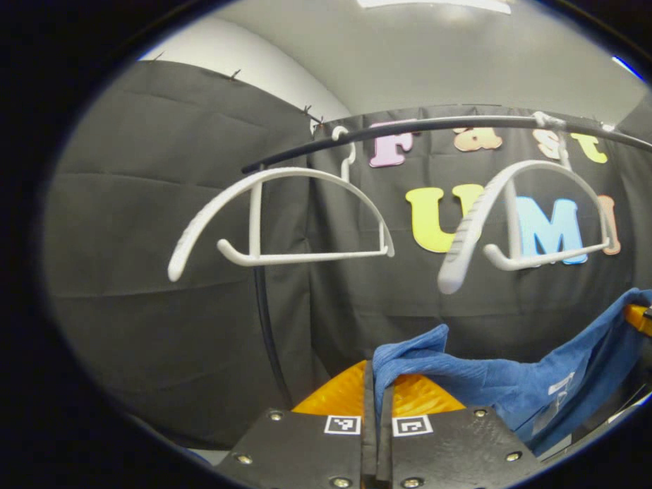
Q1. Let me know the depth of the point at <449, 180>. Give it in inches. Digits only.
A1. 30.4

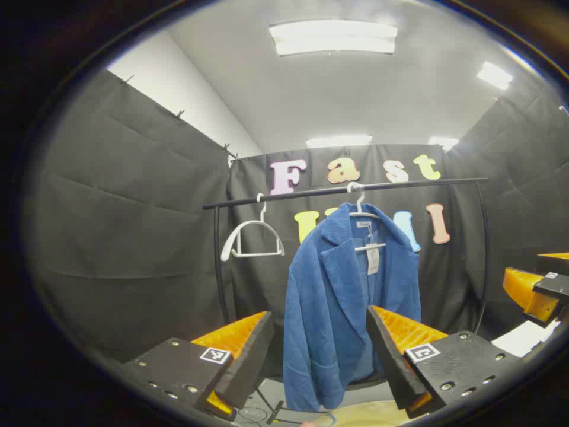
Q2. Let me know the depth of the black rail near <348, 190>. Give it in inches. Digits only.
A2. 20.0

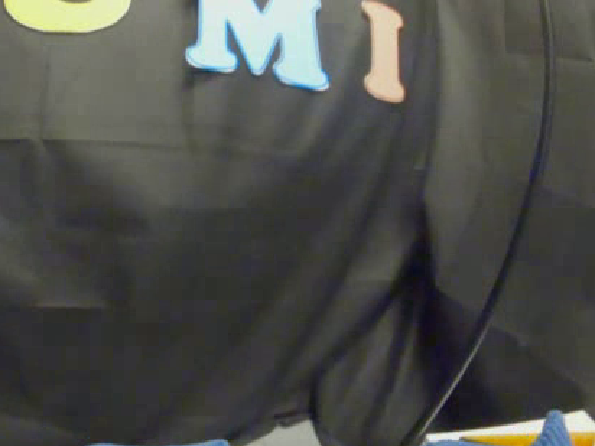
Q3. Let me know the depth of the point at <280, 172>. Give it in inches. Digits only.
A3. 40.3

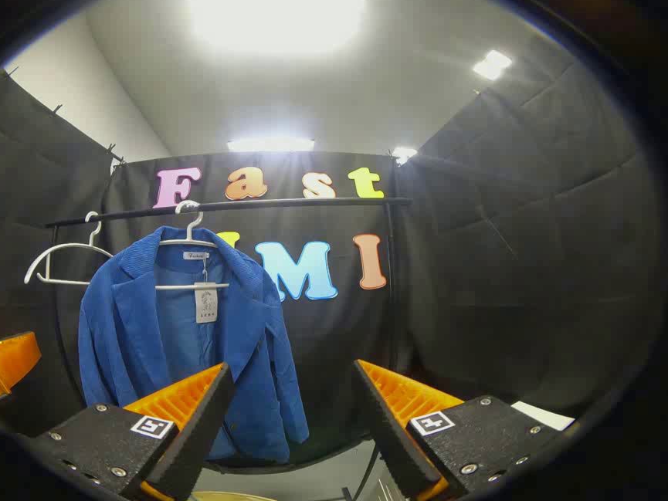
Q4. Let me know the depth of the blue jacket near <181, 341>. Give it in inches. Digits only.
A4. 14.9

